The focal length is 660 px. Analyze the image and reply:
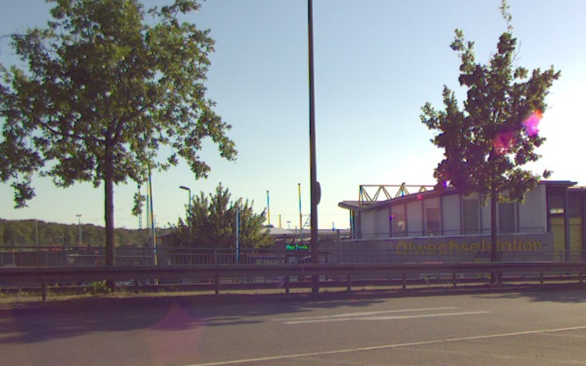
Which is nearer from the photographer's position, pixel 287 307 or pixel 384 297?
pixel 287 307

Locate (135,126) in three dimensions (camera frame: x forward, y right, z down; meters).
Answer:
(15.46, -3.59, -1.22)

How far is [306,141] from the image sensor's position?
18.0 metres

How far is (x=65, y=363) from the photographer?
7.53m

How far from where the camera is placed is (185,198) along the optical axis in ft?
156

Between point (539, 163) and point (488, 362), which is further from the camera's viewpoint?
point (539, 163)

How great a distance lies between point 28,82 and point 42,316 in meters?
6.01

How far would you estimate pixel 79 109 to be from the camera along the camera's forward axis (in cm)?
1503

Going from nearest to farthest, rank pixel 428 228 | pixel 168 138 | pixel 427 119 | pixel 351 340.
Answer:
1. pixel 351 340
2. pixel 168 138
3. pixel 427 119
4. pixel 428 228

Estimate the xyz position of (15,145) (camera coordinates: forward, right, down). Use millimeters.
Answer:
(14713, -5999, -742)

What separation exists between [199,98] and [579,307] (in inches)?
394

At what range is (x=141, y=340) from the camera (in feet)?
30.5

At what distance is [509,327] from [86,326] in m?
7.01

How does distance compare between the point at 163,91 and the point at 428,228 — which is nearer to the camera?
the point at 163,91

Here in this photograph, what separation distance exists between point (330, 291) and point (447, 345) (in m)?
7.90

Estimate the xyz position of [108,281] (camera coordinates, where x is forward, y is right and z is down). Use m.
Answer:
(15.03, -4.18, 2.15)

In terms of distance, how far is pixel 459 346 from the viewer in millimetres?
8823

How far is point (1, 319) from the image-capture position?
11427 millimetres

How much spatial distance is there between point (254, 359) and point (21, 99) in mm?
9305

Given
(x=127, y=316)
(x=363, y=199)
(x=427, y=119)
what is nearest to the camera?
(x=127, y=316)

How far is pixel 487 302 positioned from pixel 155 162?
9.11 metres

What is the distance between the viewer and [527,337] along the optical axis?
32.4ft

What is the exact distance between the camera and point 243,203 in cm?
4118
